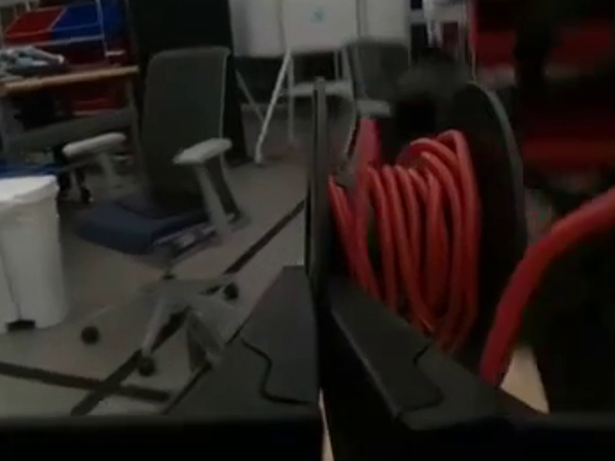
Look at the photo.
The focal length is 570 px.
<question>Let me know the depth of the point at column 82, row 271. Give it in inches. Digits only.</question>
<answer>115.9</answer>
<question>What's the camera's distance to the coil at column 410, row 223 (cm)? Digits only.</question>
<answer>12.6</answer>
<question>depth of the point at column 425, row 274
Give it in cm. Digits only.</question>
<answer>12.6</answer>
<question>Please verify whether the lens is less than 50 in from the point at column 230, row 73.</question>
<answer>no</answer>
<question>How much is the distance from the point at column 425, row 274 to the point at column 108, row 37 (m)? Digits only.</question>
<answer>5.154</answer>
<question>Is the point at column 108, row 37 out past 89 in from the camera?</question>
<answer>yes</answer>
